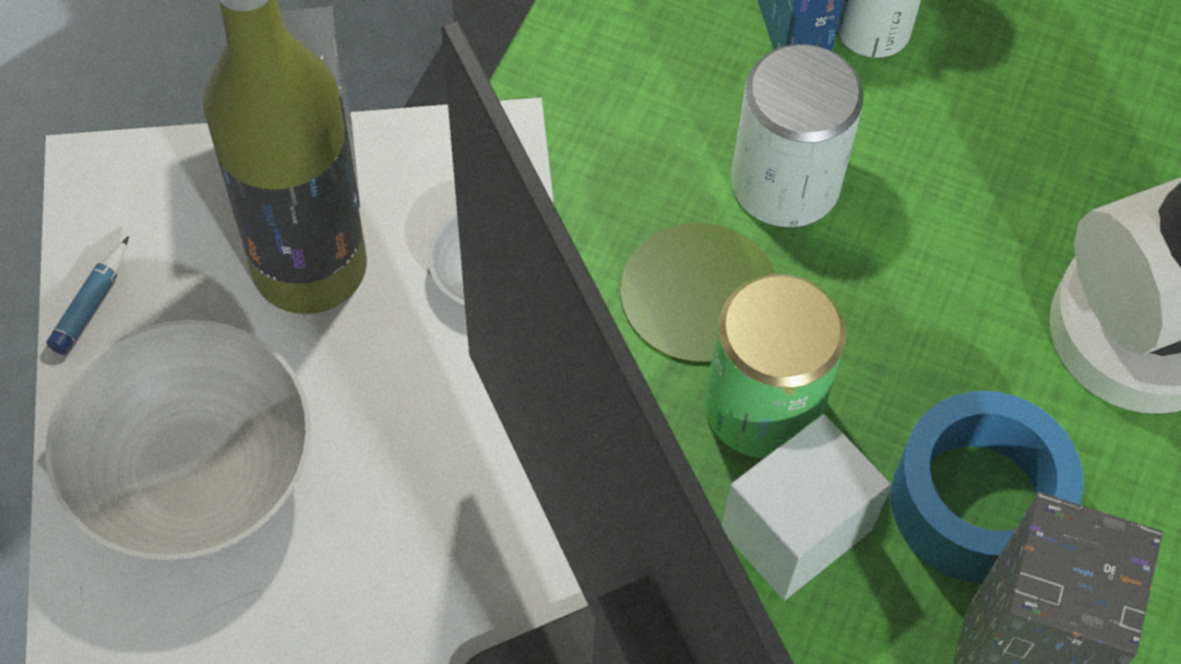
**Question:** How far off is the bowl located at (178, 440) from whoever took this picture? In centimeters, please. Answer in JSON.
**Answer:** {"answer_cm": 112.4}

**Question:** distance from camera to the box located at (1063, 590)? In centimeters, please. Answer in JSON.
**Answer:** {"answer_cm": 90.2}

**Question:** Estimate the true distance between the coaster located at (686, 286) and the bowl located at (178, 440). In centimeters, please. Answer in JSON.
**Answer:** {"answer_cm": 33.7}

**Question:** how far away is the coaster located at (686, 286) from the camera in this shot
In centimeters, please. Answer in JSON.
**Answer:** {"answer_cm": 118.5}

